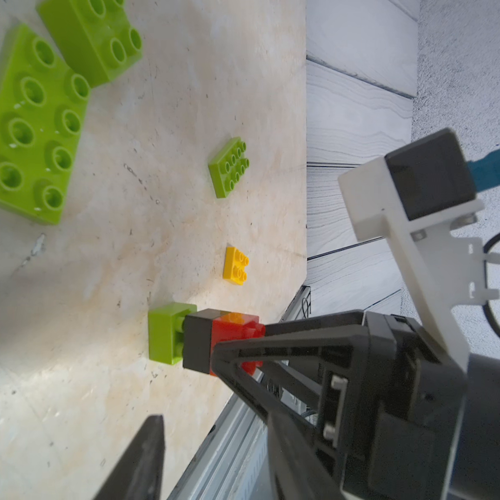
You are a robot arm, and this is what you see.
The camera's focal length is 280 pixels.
Trimming a strip off just one side edge, which side, right or left, would you crop to cut out the small lime green lego brick at pixel (230, 163) but keep the long lime green brick at pixel (18, 171)?
1) left
2) right
Answer: 2
Would pulling the long lime green brick at pixel (18, 171) to the left bring it closer to the centre of the photo?
1) yes
2) no
Answer: 2
